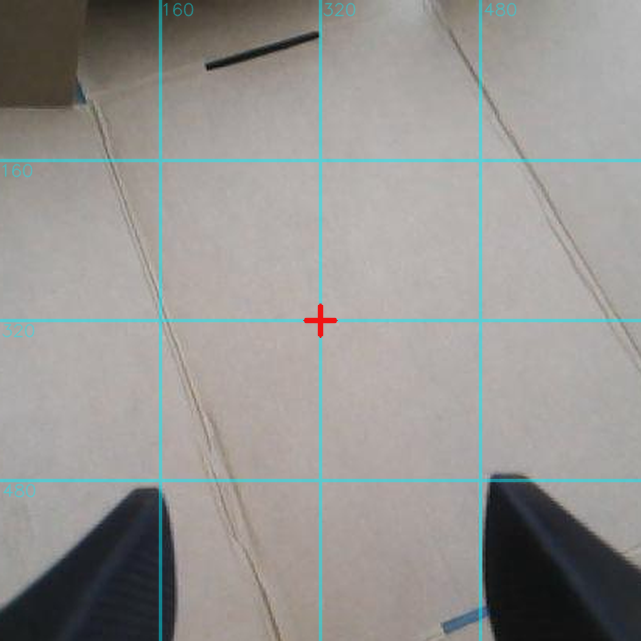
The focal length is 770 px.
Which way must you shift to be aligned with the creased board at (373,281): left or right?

right

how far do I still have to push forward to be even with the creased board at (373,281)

22 cm

